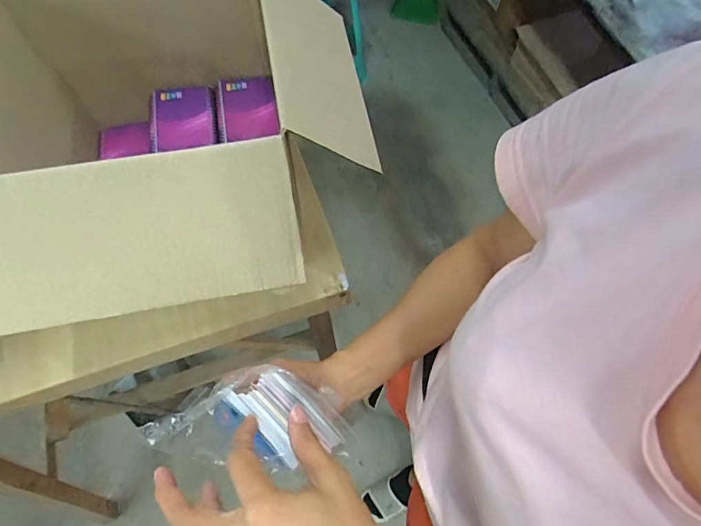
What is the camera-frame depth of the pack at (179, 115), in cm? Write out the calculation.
Opposite edges: (149, 119), (216, 119)
Physical size across the view ≈ 9.6 cm
Size in pixels = 216 − 149 = 67 px
Focal length ≈ 420 px
Depth = focal length × physical size ÷ size in pixels = 420 × 9.6 ÷ 67 = 60.2 cm
